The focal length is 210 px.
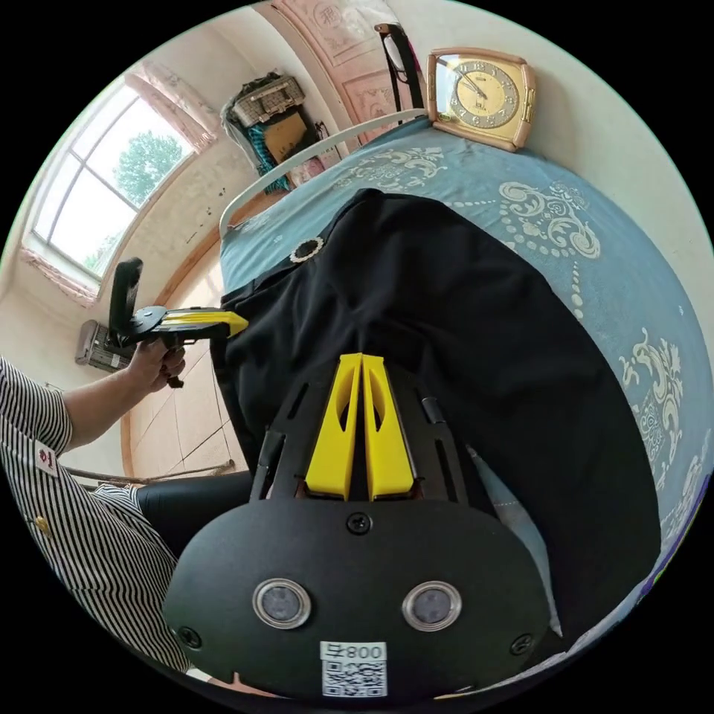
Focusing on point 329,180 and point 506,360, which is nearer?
point 506,360

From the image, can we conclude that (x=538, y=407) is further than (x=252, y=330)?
No

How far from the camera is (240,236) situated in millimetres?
465

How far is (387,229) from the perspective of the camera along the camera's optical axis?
26.5cm

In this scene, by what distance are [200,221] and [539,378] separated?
2.932m

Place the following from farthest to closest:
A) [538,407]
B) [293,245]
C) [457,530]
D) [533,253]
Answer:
1. [293,245]
2. [533,253]
3. [538,407]
4. [457,530]

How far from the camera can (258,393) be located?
268 mm

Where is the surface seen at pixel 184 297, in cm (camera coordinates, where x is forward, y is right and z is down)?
(181.9, -203.8, -75.2)

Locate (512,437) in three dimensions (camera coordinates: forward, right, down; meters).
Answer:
(0.166, 0.149, 0.074)

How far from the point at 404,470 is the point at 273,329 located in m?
0.277

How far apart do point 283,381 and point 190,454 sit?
1395 mm

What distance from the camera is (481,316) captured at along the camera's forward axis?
0.208 metres

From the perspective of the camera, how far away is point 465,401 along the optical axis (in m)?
0.189

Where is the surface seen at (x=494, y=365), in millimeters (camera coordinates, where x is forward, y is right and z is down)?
(191, 140, 3)

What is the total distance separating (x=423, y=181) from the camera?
319mm

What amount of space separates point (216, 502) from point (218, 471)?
0.958 metres

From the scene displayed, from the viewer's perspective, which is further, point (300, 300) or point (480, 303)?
point (300, 300)

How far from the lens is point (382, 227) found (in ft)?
0.876

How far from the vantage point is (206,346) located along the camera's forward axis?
4.066 feet

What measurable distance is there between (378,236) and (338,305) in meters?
0.122

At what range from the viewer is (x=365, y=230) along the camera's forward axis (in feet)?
0.876

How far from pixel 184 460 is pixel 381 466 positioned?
1.685 metres

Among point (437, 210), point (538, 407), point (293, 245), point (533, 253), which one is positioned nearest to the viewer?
point (538, 407)
